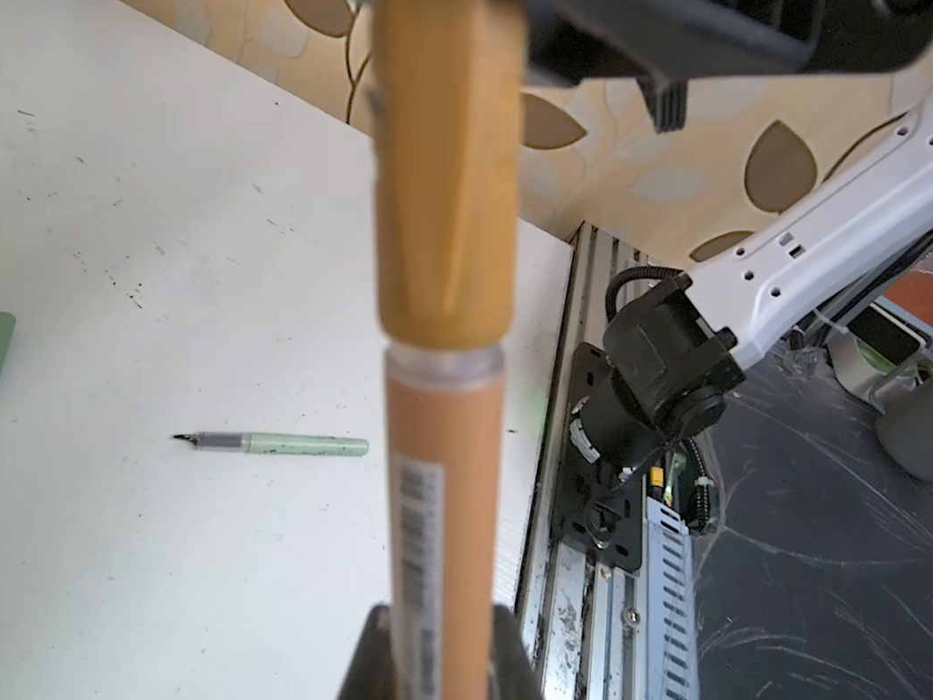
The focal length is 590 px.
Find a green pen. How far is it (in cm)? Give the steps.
Position in the image: (214, 441)
Endpoints: (187, 441), (368, 446)
Size in pixels = √((368 - 187)² + (446 - 441)²) = 181 px
Real size ≈ 11.6 cm
Depth = focal length · real size / size in pixels = 590 · 11.6 / 181 = 37.8 cm
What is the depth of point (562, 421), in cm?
49.9
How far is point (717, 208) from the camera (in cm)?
69.0
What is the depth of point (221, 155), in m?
0.56
